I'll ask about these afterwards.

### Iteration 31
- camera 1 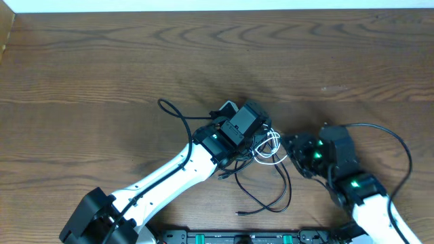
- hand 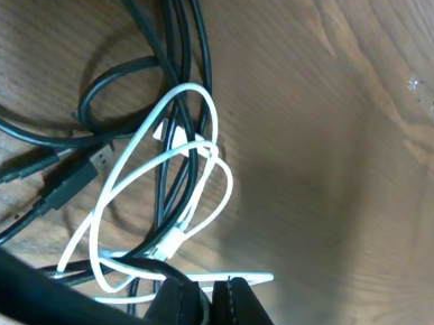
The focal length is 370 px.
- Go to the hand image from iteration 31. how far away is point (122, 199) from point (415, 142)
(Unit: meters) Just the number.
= 0.305

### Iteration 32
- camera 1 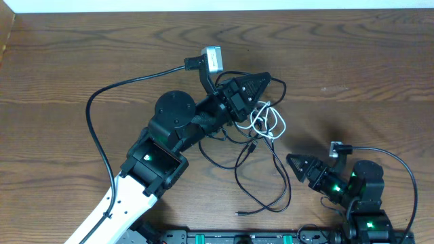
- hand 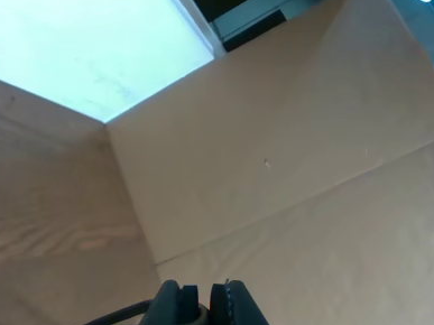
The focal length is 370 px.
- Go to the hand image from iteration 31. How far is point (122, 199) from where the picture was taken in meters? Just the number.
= 0.203
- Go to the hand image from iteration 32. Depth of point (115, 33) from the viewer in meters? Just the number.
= 0.707
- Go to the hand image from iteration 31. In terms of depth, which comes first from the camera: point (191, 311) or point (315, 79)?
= point (191, 311)
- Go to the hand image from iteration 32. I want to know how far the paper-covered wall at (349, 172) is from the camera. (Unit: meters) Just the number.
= 0.798
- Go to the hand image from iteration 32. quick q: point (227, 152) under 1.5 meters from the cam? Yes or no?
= Yes
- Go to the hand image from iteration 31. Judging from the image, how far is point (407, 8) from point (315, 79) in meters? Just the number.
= 0.110
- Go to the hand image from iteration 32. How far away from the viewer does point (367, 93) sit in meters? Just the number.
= 0.803
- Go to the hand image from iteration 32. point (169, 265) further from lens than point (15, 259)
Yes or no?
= Yes
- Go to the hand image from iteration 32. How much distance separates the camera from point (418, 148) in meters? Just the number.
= 0.765
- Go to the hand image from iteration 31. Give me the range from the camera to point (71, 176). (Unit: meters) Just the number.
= 0.177
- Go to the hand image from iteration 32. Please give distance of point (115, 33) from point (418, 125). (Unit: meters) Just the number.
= 0.646
